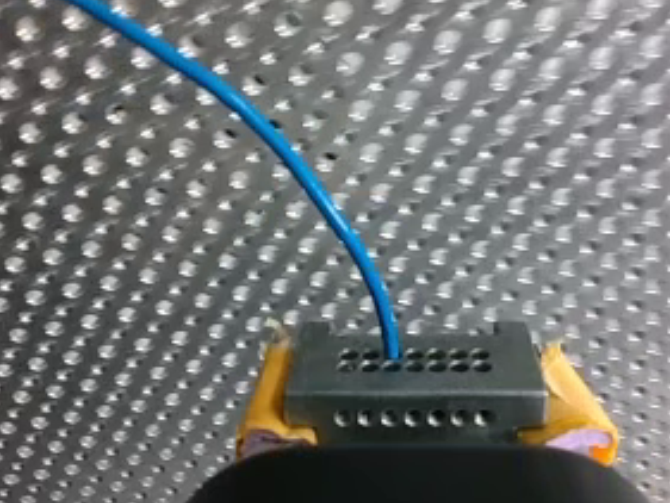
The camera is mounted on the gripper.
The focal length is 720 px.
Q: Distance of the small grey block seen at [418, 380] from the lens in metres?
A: 0.109
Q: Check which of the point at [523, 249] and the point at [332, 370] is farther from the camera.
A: point at [523, 249]
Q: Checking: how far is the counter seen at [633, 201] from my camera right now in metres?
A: 0.319
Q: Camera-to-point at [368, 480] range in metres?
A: 0.081
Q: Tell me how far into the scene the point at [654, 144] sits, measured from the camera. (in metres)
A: 0.302
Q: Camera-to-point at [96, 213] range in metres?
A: 0.343
